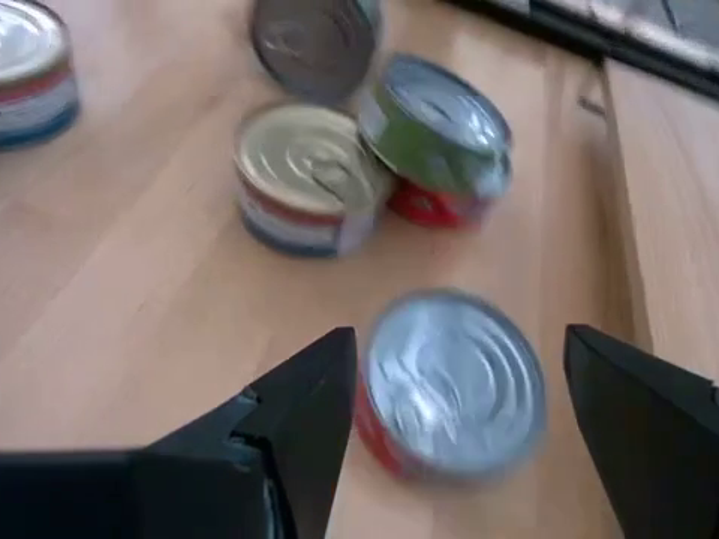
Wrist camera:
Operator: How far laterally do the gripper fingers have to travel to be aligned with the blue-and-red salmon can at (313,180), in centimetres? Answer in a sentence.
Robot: The left/right gap between the gripper fingers and the blue-and-red salmon can at (313,180) measures 5.7 cm to the left.
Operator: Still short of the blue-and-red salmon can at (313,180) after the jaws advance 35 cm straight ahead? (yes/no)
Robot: No
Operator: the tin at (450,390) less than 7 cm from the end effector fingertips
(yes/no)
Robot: No
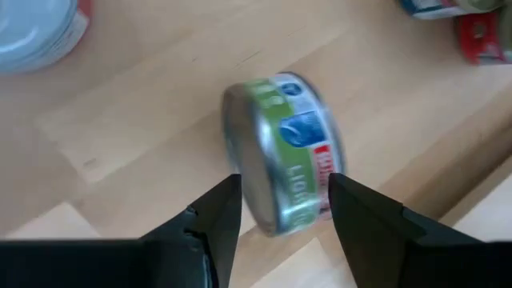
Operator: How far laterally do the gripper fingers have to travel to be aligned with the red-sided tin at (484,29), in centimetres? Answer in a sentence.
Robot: The left/right gap between the gripper fingers and the red-sided tin at (484,29) measures 17.9 cm to the right.
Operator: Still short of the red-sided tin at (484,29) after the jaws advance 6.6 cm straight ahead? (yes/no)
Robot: Yes
